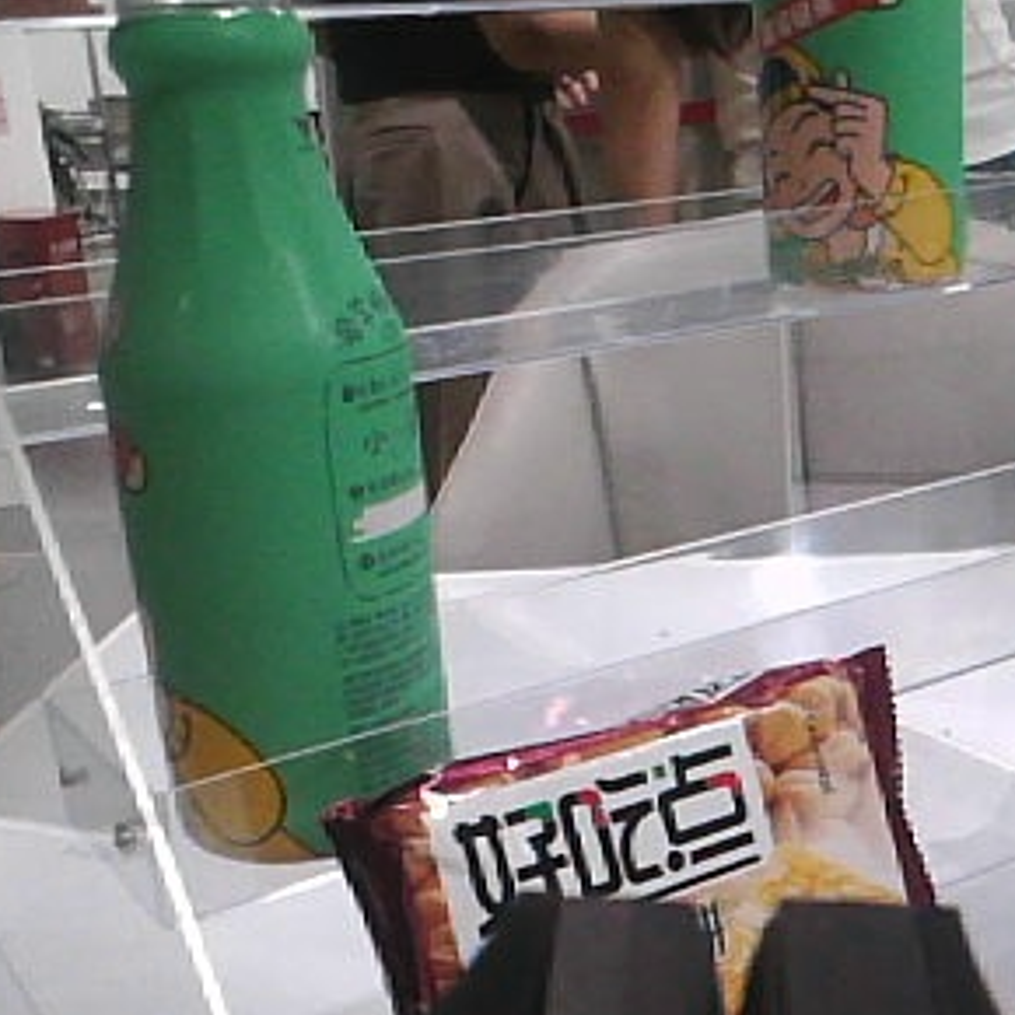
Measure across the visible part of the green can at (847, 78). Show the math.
Real size ≈ 6.3 cm
Edge pixels: (761, 78), (960, 78)
Size in pixels = 960 - 761 = 199 px
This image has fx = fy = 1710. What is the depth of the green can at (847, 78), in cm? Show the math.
Depth = focal length * real size / size in pixels = 1710 * 6.3 / 199 = 54.1 cm
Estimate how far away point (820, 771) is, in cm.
40.0
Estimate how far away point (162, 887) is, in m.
0.346
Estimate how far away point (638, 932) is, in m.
0.111
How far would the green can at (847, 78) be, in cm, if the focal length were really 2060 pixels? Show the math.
Depth = focal length * real size / size in pixels = 2060 * 6.3 / 199 = 65.2 cm
